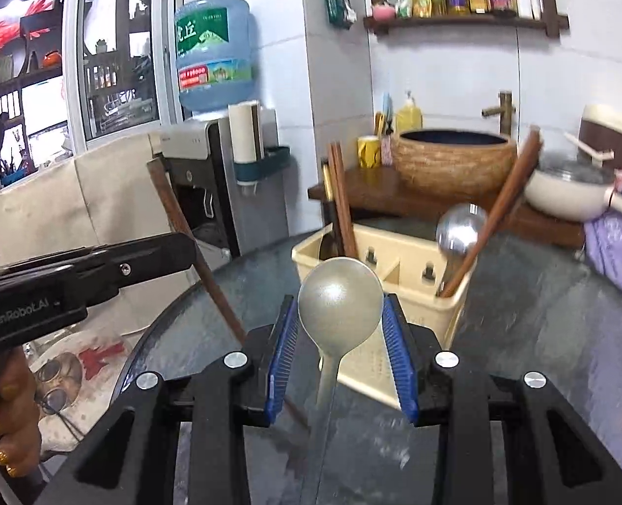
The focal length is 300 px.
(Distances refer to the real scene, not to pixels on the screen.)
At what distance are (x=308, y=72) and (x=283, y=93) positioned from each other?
0.412ft

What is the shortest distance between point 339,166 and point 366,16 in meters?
1.06

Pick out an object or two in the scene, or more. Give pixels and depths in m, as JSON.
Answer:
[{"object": "metal spoon", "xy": [339, 305], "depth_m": 0.124}]

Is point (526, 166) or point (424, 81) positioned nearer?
point (526, 166)

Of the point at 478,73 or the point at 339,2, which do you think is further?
the point at 478,73

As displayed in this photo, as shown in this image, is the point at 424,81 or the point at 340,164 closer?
the point at 340,164

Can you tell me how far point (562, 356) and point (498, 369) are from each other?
96mm

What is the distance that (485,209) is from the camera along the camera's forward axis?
637 mm

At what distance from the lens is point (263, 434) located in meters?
0.26

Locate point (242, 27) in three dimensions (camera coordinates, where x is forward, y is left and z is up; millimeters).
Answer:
(751, 238, 705)

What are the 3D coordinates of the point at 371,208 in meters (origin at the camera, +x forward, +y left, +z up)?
(0.812, -0.165, 0.119)

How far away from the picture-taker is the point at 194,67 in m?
0.75

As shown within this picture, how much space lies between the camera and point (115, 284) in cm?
9.9

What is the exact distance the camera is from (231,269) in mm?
553

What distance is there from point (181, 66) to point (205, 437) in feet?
3.37

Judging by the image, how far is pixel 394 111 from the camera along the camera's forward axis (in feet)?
3.53

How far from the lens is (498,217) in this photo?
0.17 metres

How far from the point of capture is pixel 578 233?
48.6cm
